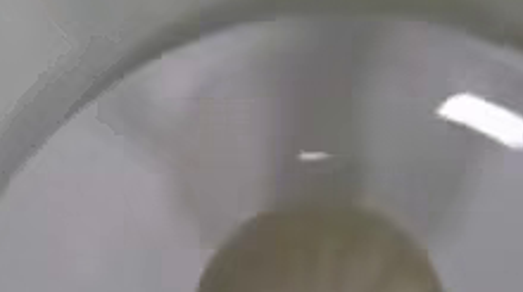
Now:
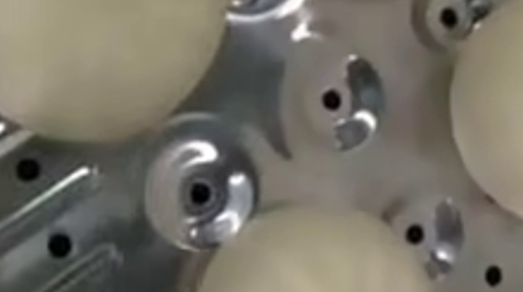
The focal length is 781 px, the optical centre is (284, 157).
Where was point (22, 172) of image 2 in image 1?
out of view
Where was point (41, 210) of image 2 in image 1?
out of view
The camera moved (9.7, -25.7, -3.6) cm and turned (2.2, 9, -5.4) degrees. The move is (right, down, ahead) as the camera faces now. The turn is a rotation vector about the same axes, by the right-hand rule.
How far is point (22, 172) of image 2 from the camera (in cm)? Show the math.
In image 1: out of view, so can't triangulate
Depth by eye ≈ 22.4 cm
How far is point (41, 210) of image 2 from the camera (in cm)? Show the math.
In image 1: out of view, so can't triangulate
Depth by eye ≈ 22.2 cm
